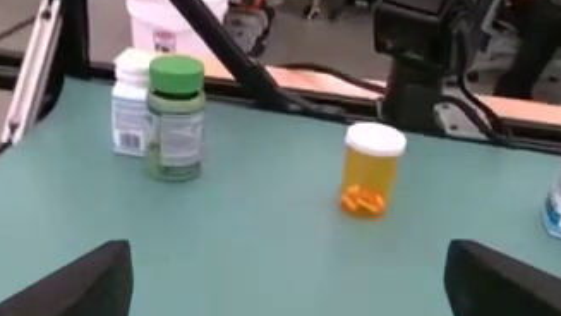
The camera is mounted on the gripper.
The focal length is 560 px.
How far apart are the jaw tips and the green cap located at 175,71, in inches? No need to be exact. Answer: 13 in
